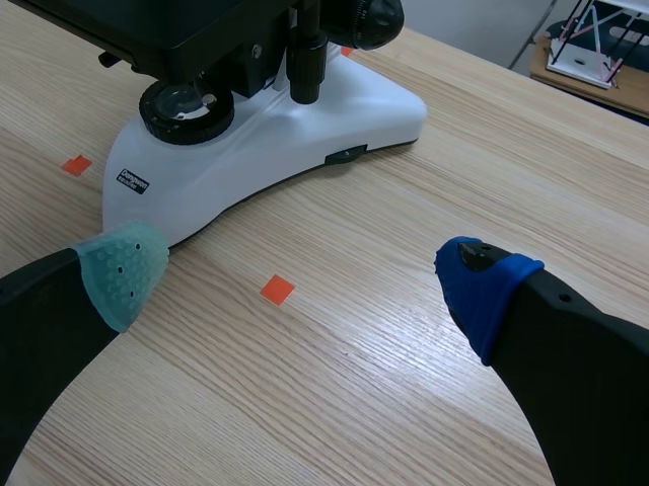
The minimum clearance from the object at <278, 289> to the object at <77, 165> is 195 mm.
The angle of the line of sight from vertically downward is 31°.
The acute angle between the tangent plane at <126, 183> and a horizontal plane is 23°.
